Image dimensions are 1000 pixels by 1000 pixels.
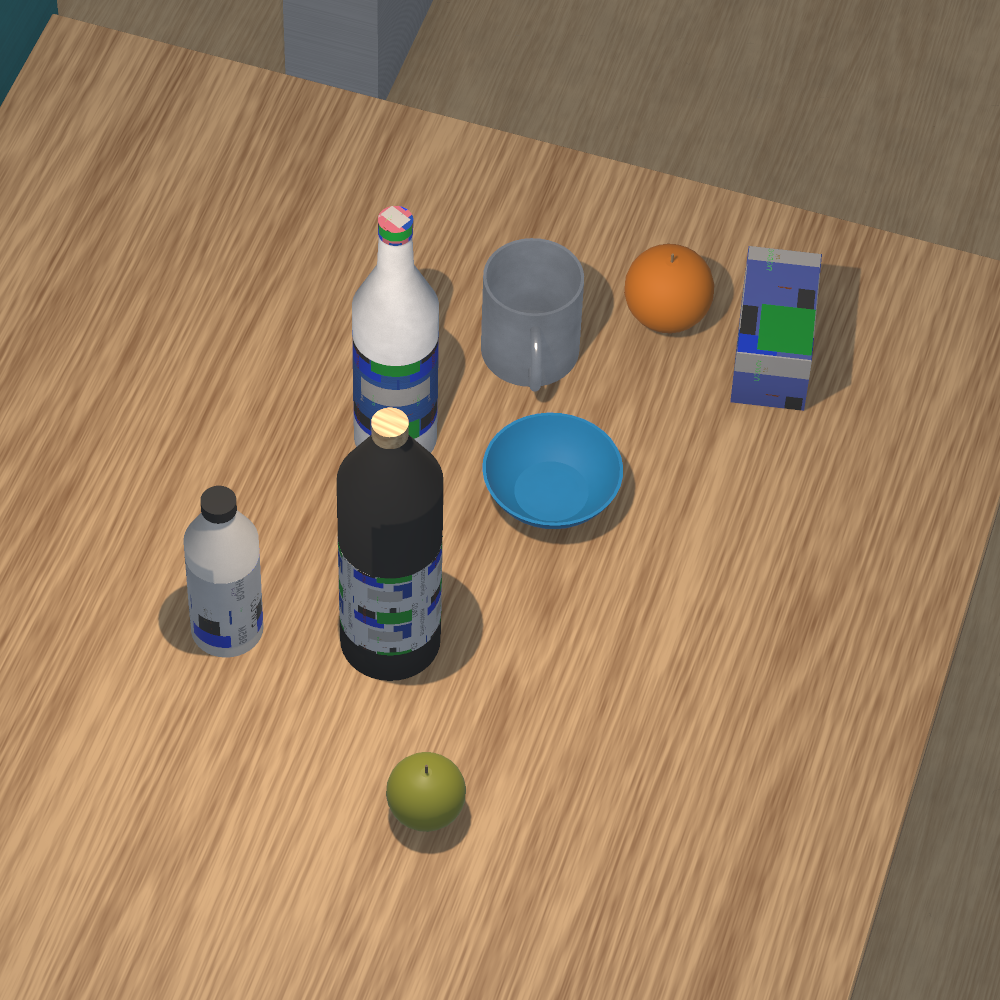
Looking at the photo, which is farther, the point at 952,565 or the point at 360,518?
the point at 952,565

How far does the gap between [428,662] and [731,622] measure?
0.271m

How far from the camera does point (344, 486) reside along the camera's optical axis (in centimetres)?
282.3

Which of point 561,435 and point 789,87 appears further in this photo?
point 789,87

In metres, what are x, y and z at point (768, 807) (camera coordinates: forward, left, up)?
(2.934, -0.228, -0.261)

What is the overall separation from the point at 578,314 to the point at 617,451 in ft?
0.454

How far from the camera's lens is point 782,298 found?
10.397ft

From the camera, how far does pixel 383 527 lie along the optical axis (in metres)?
2.817

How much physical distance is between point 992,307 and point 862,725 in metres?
0.493

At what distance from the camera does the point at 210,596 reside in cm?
293.8

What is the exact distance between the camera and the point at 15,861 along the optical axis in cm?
288.5

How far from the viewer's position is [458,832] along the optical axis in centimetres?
291.2

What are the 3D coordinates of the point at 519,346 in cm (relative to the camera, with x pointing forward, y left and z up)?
(315.0, -1.8, 14.0)

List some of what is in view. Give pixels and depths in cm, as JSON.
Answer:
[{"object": "box", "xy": [776, 328], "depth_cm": 314.8}, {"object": "bottle", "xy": [223, 576], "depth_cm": 291.2}]

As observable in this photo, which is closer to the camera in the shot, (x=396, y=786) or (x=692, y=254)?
(x=396, y=786)

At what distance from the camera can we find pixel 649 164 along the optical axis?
4.411 meters

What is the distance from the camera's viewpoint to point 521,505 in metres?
3.110

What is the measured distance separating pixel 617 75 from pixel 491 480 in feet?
4.957
